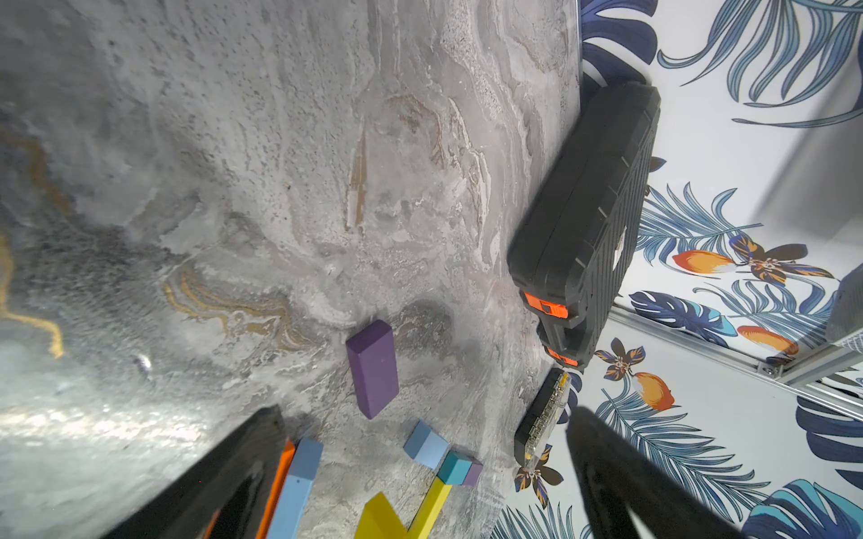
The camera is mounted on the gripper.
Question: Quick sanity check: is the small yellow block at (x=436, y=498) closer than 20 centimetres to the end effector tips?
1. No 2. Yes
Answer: 1.

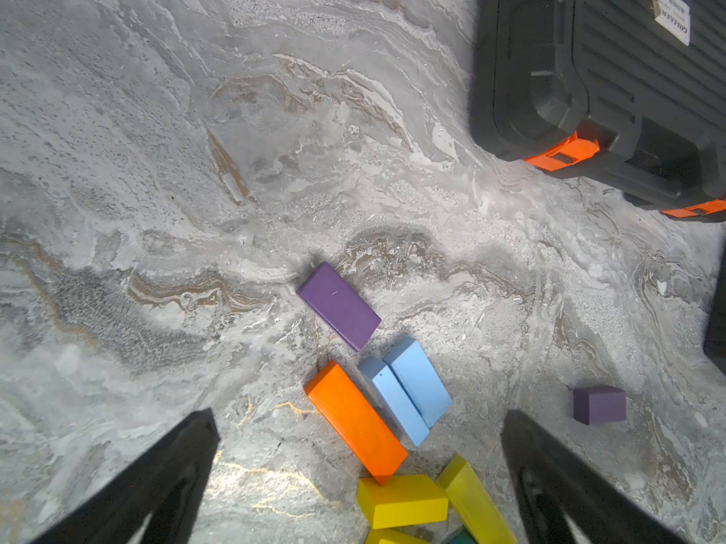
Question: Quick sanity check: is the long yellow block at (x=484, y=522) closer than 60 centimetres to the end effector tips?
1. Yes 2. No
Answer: 1.

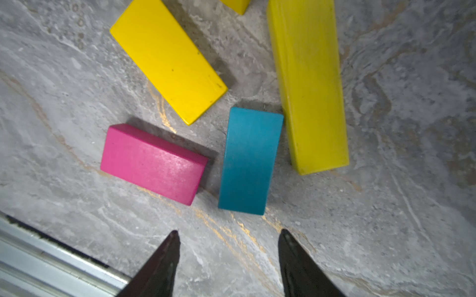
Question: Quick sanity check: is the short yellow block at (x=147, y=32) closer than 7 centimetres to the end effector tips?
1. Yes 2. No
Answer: 2.

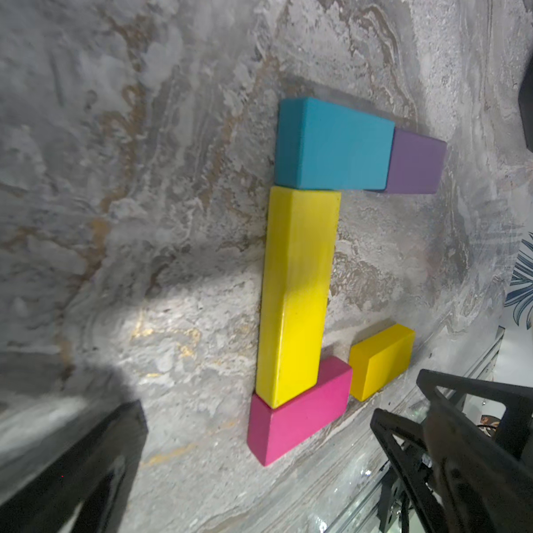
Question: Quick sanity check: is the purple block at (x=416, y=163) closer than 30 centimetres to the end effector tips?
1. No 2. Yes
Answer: 2.

